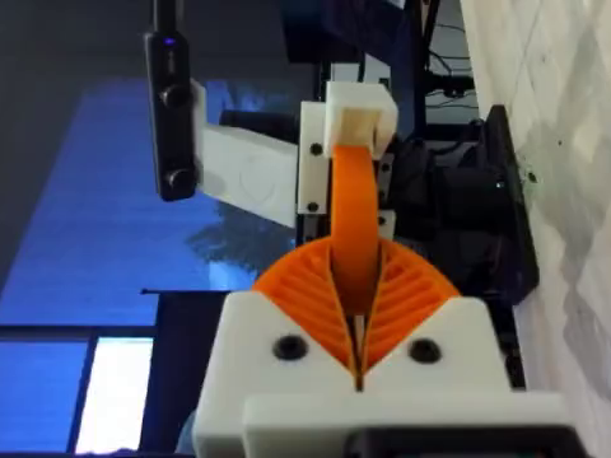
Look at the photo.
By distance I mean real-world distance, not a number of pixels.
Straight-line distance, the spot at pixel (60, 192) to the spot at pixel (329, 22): 251 cm.
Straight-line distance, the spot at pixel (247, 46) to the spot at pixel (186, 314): 200 cm.
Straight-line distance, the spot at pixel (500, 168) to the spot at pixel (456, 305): 33 cm.
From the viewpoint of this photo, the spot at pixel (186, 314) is 206 cm away.
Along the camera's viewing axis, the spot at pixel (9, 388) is 275 cm out.
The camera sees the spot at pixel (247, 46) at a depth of 322 cm.
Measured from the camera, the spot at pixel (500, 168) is 44 cm away.
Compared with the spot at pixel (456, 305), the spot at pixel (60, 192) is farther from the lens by 289 cm.
